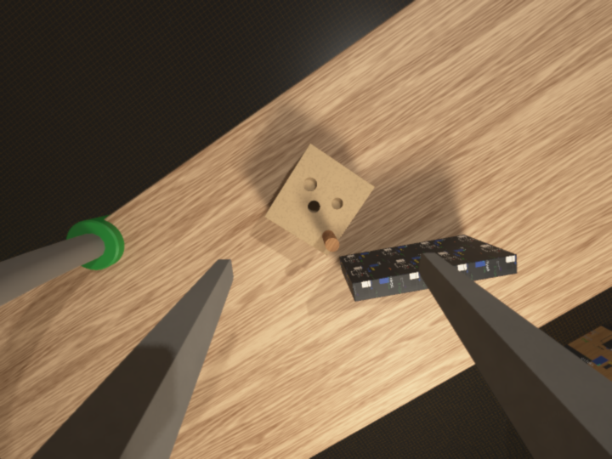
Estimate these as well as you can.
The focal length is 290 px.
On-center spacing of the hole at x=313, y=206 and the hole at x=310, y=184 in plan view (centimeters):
3.4cm
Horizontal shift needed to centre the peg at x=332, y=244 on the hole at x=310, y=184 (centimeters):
8.5cm
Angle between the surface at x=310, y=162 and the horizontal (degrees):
0°
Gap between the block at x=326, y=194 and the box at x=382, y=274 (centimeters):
3.6cm
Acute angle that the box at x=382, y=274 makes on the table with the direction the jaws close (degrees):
8°
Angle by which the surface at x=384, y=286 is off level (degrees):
0°
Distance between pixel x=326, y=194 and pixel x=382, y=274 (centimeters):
14.5cm
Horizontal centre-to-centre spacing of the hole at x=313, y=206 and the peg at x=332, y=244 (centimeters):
5.2cm
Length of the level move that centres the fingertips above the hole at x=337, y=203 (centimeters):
4.4cm
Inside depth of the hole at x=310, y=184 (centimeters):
0.7cm
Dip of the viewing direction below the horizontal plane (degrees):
79°
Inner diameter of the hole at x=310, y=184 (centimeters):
2.1cm
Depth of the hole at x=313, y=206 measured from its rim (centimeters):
3.0cm
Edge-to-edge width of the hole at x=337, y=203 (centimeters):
1.8cm
